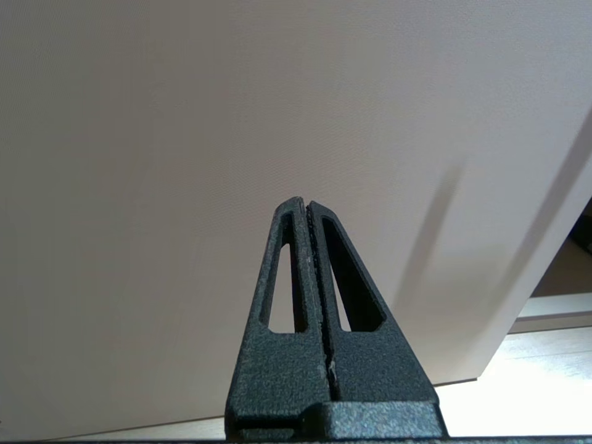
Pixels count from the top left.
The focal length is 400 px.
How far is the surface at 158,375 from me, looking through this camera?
The surface at 158,375 lies at roughly 64.5 centimetres from the camera.

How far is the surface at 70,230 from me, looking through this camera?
The surface at 70,230 lies at roughly 43.9 centimetres from the camera.

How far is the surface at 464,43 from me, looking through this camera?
The surface at 464,43 lies at roughly 40.1 centimetres from the camera.

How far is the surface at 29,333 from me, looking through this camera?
The surface at 29,333 lies at roughly 52.8 centimetres from the camera.

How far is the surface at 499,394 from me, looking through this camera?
The surface at 499,394 lies at roughly 85.0 centimetres from the camera.

